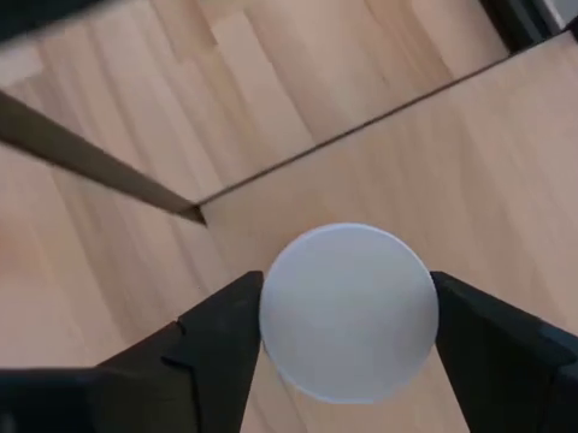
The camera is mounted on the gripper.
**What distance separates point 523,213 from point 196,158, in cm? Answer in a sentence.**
Taking depth into account, point 523,213 and point 196,158 are 17.5cm apart.

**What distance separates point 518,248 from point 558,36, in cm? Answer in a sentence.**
Taking depth into account, point 518,248 and point 558,36 are 10.7cm apart.

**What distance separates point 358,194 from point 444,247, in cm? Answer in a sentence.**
Taking depth into account, point 358,194 and point 444,247 are 4.6cm apart.

